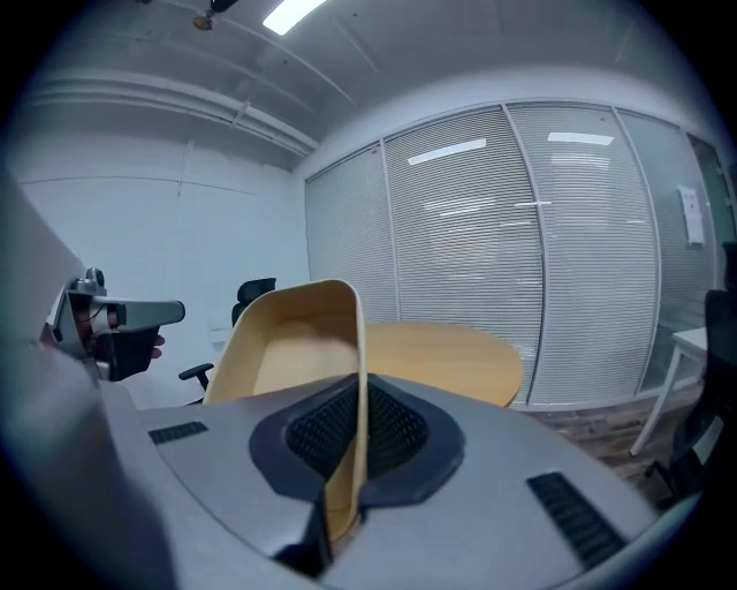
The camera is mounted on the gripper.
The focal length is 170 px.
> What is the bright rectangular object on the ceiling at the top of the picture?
A ceiling light
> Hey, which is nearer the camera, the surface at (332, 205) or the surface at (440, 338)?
the surface at (440, 338)
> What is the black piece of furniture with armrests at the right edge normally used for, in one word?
Sitting
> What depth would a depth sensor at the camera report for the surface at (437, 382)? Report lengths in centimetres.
50.7 centimetres
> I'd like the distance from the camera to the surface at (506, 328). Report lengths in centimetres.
103.2 centimetres
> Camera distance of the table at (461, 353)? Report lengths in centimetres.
67.7 centimetres
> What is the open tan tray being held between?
The gripper's jaws
